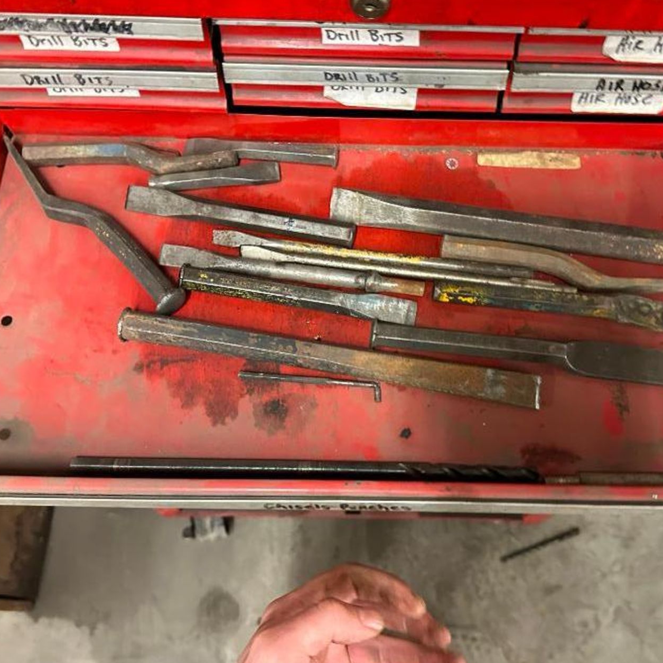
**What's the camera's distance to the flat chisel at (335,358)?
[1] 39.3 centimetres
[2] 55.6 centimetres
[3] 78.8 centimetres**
2

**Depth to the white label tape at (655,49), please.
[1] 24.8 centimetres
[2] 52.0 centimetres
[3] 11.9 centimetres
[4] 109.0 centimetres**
2

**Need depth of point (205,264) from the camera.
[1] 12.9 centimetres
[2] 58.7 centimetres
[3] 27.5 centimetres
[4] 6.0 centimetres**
2

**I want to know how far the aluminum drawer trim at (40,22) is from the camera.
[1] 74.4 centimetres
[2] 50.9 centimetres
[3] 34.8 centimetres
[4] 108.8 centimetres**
2

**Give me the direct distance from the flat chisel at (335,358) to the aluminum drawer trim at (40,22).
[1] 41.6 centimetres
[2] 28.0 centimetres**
2

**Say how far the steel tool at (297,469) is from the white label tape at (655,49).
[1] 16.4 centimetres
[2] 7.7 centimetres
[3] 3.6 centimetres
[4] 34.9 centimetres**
4

